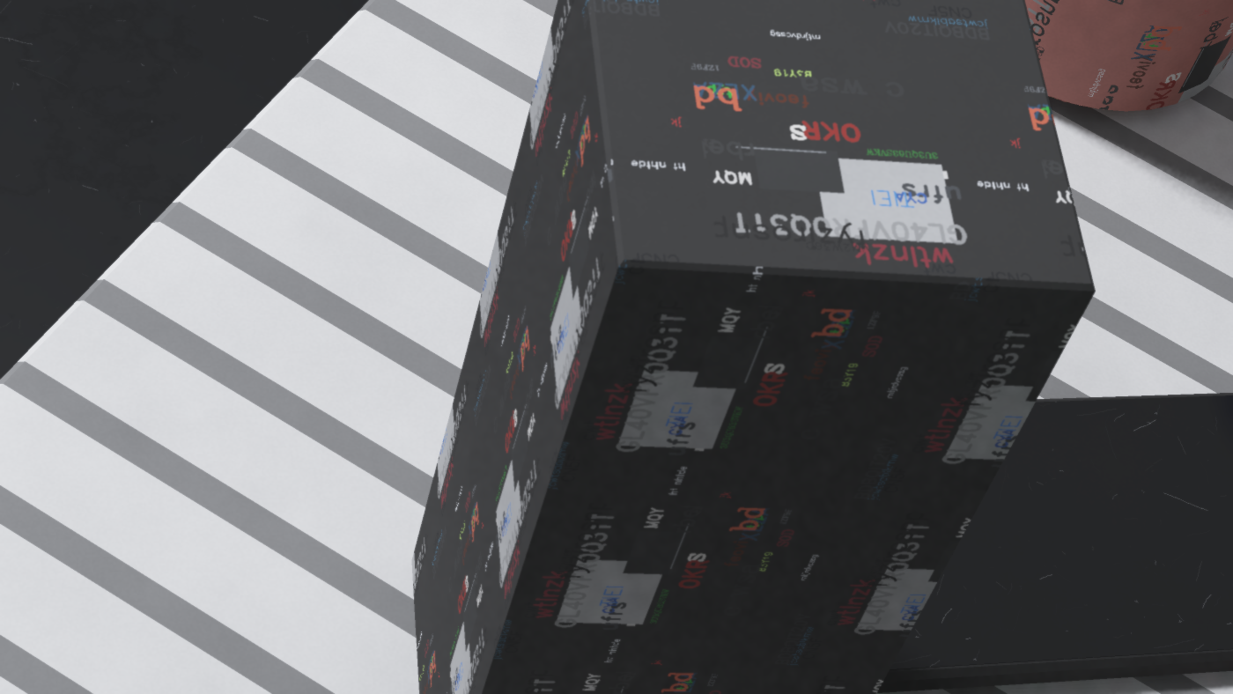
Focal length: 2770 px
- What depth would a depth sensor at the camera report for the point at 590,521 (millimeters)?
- The depth is 466 millimetres.
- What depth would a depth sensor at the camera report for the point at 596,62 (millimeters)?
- The depth is 433 millimetres.
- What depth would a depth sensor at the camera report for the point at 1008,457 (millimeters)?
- The depth is 645 millimetres.
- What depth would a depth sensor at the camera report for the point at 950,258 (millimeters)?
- The depth is 423 millimetres.
